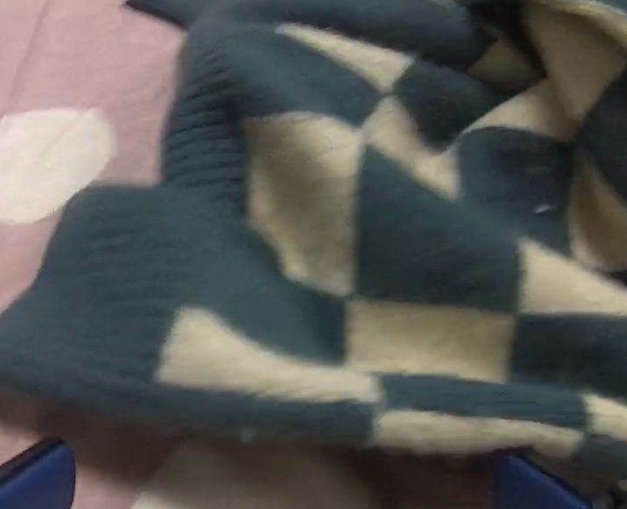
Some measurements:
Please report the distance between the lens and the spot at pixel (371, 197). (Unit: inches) 6.9 in
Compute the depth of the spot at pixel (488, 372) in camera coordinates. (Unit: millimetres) 165 mm
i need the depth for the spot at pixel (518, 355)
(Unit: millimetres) 163 mm
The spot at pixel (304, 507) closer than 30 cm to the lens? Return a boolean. true
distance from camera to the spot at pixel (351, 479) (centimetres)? 17.4 cm
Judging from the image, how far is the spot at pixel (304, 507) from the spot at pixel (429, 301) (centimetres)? 6.5 cm
